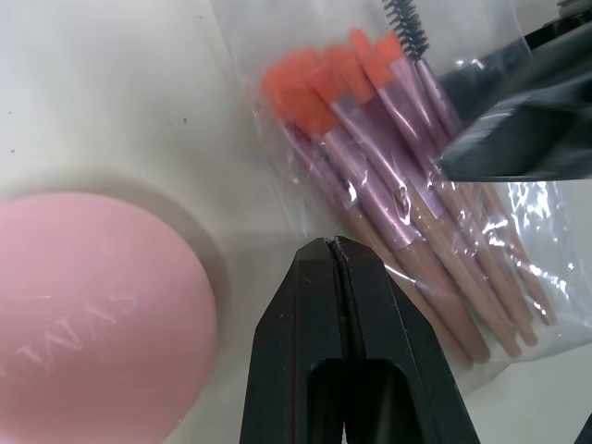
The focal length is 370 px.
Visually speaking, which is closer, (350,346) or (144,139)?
(350,346)

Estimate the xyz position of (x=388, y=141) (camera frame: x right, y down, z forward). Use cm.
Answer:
(2.6, -2.2, 10.3)

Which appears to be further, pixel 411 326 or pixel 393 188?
pixel 393 188

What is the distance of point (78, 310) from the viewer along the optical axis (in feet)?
0.277

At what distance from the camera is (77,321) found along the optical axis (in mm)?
84

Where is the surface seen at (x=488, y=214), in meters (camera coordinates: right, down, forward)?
(0.062, -0.002, 0.116)

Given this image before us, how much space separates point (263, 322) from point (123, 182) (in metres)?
0.061

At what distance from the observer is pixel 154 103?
10.7 cm

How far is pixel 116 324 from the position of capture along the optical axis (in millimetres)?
88

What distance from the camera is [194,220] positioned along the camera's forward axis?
10.5 centimetres

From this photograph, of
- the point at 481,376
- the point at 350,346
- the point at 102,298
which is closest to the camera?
the point at 350,346

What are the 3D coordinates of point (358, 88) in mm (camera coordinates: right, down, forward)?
(17, -37, 101)

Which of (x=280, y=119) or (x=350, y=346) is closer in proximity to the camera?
(x=350, y=346)

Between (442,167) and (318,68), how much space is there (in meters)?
0.044

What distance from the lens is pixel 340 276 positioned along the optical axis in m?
0.074

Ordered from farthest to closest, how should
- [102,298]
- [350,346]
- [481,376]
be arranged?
[481,376] > [102,298] > [350,346]

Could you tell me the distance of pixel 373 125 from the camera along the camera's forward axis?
0.102m

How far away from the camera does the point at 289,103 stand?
3.92 inches

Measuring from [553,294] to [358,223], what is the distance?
89mm

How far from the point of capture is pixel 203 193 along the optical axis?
0.108 metres

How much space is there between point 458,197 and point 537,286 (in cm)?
4.8

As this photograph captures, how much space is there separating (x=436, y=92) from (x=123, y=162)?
9.2 cm
